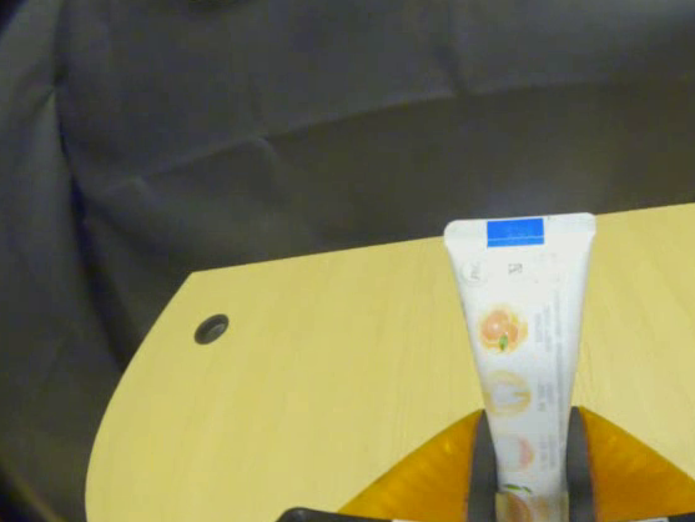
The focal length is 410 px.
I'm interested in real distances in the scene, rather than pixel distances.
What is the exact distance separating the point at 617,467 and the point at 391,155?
19.72 inches

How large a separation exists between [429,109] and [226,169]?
35.4cm

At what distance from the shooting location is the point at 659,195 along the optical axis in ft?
1.347

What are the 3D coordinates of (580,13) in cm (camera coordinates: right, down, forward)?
(23.5, -34.5, 33.3)

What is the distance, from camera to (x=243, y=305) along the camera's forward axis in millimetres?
588

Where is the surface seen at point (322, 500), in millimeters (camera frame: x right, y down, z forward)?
(-45, 212, 276)

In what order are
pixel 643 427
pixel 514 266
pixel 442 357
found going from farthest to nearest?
pixel 442 357 > pixel 643 427 > pixel 514 266

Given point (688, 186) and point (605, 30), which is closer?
point (605, 30)

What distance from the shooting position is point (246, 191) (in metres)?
0.649

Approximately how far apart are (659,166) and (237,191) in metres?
0.646

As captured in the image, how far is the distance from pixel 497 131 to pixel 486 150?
32mm

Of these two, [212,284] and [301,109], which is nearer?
[301,109]

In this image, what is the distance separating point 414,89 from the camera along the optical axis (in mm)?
466

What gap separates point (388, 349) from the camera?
1.314ft

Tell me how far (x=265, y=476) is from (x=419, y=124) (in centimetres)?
48.0

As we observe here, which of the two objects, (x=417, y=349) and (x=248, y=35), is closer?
(x=417, y=349)

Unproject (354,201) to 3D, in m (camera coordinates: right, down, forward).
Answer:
(0.008, -0.096, 0.584)

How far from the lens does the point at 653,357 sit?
256mm

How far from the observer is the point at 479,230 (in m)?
0.104

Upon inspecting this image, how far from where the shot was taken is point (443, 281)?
466mm

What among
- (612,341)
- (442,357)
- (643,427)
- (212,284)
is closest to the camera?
(643,427)

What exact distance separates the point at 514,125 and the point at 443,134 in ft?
0.304

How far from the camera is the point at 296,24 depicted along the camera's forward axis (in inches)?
18.73
